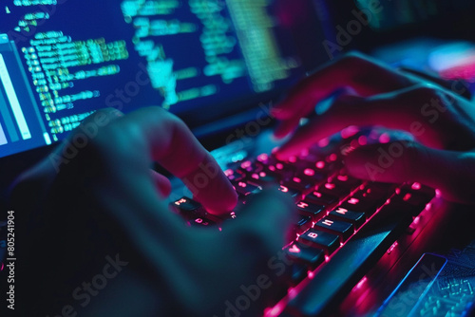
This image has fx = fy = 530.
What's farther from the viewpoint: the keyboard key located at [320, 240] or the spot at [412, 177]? spot at [412, 177]
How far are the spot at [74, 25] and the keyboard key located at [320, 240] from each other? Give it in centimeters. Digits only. 15.1
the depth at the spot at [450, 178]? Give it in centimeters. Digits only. 23.3
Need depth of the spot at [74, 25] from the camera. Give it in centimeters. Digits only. 24.8
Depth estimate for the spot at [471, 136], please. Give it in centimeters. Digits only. 26.5
